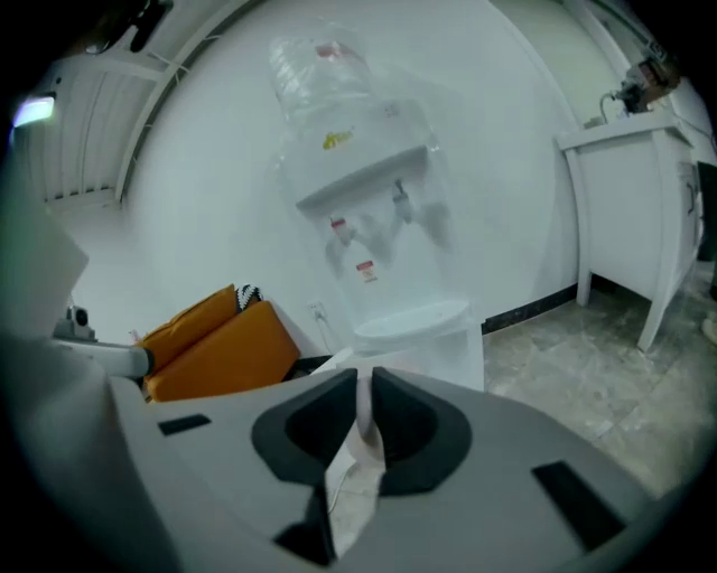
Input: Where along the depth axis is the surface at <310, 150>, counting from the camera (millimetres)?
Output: The camera is 245 mm from the surface at <310, 150>.
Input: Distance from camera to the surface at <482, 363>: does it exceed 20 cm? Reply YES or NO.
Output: YES.
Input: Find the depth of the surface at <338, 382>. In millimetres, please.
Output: Roughly 89 mm from the viewpoint.
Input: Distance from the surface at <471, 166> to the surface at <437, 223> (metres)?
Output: Looks like 0.480 m.
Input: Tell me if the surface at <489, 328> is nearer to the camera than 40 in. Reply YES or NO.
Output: YES.
